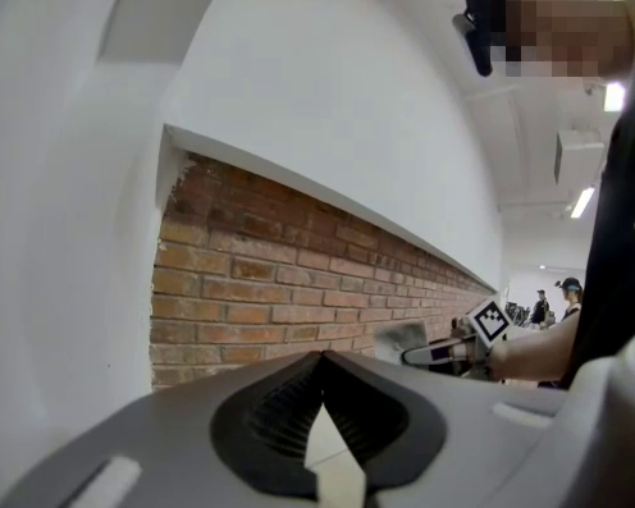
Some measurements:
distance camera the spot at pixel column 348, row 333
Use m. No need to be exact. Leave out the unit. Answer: 0.70
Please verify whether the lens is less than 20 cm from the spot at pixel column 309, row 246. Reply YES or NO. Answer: NO
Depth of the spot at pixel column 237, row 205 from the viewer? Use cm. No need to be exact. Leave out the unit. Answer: 46
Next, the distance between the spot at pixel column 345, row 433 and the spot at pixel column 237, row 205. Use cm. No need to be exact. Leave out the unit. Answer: 49
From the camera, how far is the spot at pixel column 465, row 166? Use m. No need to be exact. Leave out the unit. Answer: 1.16
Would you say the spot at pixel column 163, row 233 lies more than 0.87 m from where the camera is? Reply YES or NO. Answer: NO
